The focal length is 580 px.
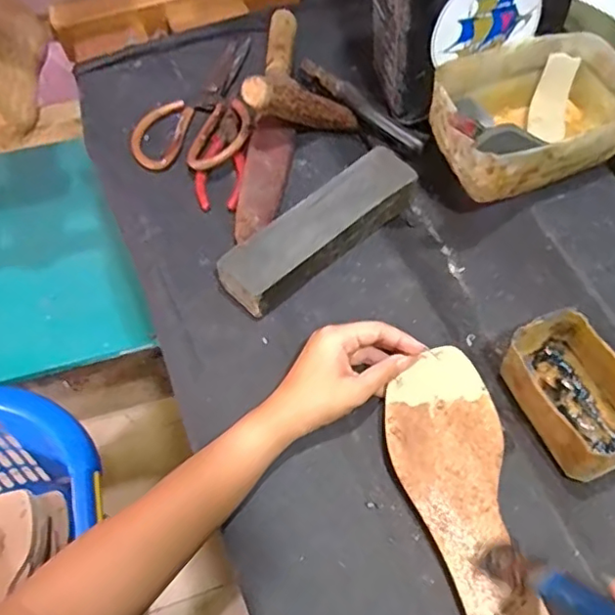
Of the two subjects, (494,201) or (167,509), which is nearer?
(167,509)

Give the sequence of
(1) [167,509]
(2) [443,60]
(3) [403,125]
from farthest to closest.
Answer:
(3) [403,125]
(2) [443,60]
(1) [167,509]

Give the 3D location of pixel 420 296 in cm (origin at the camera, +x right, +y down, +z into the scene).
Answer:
(10.2, -0.8, 51.2)

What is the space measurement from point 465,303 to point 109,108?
40.4 centimetres

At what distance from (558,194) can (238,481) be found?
406 mm

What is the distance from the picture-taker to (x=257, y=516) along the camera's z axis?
1.316ft

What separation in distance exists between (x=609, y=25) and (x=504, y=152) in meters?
0.337

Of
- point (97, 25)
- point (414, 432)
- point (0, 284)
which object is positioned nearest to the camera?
point (414, 432)

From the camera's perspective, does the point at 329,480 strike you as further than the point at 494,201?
No

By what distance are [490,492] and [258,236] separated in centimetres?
28.1

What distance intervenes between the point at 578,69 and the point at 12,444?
837mm

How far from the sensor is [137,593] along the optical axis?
0.350m

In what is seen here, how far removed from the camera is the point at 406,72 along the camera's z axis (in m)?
0.579

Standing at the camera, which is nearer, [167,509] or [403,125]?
[167,509]

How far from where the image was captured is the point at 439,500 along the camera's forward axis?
38.6cm

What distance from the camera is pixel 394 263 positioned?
530mm

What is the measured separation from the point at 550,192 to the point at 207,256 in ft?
1.083

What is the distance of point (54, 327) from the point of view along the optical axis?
0.835m

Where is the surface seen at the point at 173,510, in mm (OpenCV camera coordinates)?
(-87, 134, 374)

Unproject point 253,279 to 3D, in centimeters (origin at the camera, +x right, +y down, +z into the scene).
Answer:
(-4.1, -2.0, 48.3)

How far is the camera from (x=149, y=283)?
53.8 cm

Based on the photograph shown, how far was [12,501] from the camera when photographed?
73.2 cm

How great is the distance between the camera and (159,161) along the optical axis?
0.597 meters
